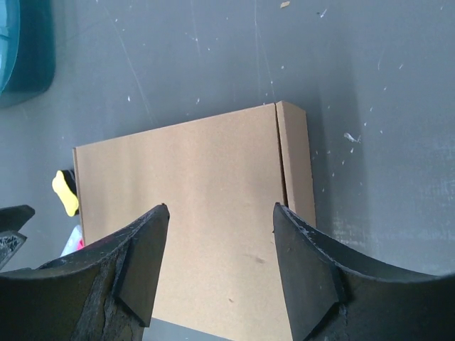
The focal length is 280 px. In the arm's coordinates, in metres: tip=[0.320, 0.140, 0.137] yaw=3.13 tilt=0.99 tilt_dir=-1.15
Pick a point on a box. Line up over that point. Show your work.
Box: at (220, 170)
Spot straight below the gripper: (266, 200)
Offset right in the image: about -0.037 m
Offset up in the image: about 0.022 m
Image right, in the arm's axes = (cos(yaw), sin(yaw)) = (cos(3.13), sin(3.13)) = (-1.000, 0.012)
Image up, in the arm's axes = (-sin(yaw), cos(yaw)) = (-0.012, -1.000)
Move = offset right * image right + offset up * image up = -0.037 * (-1.000, 0.012) + 0.022 * (-0.012, -1.000) = (0.037, -0.022) m
Target = tip + move = (0.320, 0.140) + (0.037, -0.022) = (0.357, 0.118) m
Distance to move = sqrt(0.037^2 + (-0.022)^2) = 0.043 m
Lined up before moving (within 0.02 m)? 0.043 >= 0.02, so no
